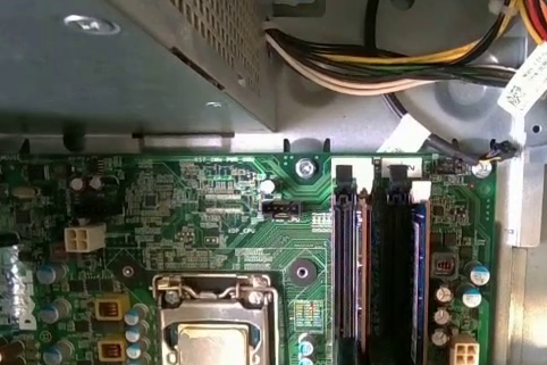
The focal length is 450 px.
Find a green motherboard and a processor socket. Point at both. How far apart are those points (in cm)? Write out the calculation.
Green motherboard: pixel (142, 285), depth: about 19.3 cm
Processor socket: pixel (218, 317), depth: about 18.9 cm
Gap in the image plane: about 3.6 cm
Depth gap = 19.3 - 18.9 = 0.4 cm
Distance = sqrt(gap in the image plane^2 + depth gap^2) = sqrt(3.6^2 + 0.4^2) = 3.6 cm
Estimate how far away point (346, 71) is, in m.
0.176
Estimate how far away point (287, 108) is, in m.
0.192
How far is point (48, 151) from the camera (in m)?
0.193
